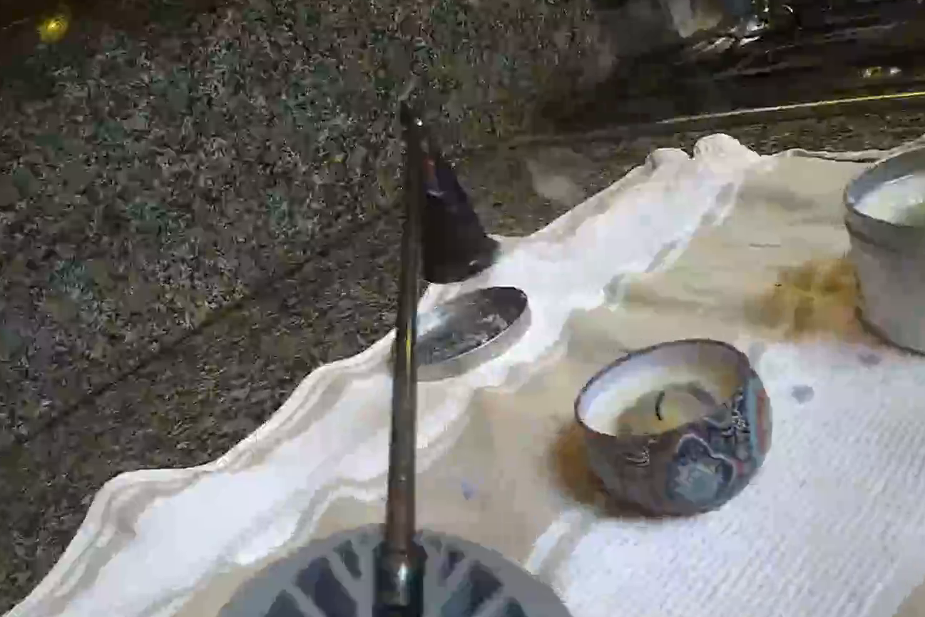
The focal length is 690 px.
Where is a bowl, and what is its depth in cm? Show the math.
Position in the image: (694, 460)
Edge pixels: (586, 455), (769, 403)
Size in the image = sqrt((769 - 586)^2 + (455 - 403)^2) = 190 px
Real size: about 5.8 cm
Distance from the camera = focal length * real size / size in the image = 690 * 5.8 / 190 = 21.1 cm
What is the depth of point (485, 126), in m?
0.80
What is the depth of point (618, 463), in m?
0.21
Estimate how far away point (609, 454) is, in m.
0.21
